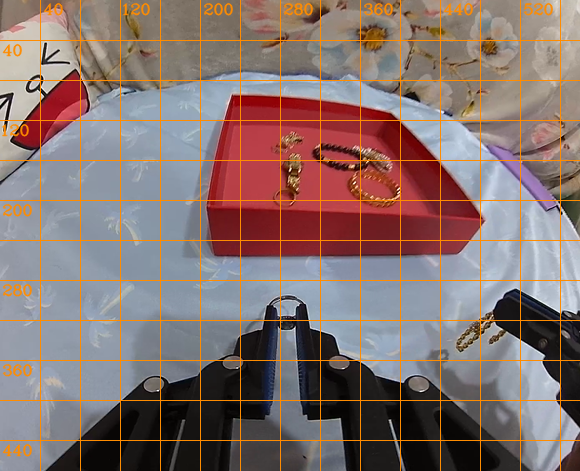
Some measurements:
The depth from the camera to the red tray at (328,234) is 18 centimeters.
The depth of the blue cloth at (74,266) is 16 centimeters.
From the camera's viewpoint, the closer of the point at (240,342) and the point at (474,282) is the point at (240,342).
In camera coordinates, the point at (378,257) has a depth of 21 centimeters.
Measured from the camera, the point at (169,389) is 6 centimeters away.
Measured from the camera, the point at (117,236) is 19 centimeters away.
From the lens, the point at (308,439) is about 11 centimeters away.
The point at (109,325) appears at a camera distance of 13 centimeters.
